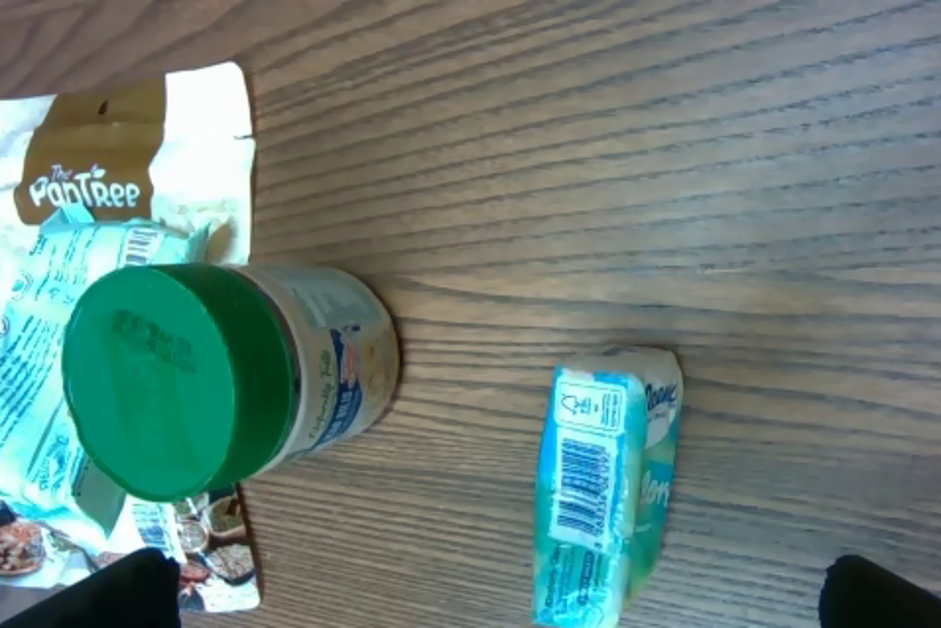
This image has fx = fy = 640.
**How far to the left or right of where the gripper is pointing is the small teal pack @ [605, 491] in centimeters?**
2.3 cm right.

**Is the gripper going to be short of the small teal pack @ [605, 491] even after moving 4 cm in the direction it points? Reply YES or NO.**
YES.

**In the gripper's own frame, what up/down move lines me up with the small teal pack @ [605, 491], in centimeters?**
3.0 cm down.

